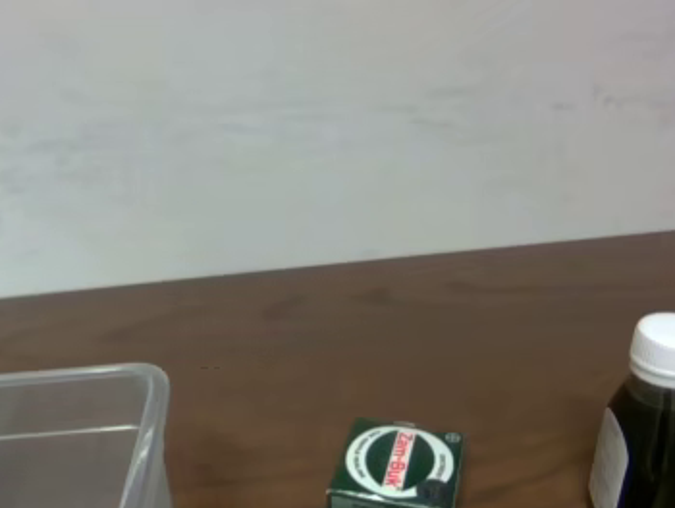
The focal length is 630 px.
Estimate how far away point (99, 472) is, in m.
0.318
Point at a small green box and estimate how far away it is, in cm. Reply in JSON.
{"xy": [398, 470], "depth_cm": 32.2}
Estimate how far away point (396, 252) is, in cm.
60.8
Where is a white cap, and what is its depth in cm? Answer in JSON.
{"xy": [674, 350], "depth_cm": 24.7}
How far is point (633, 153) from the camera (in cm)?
56.9
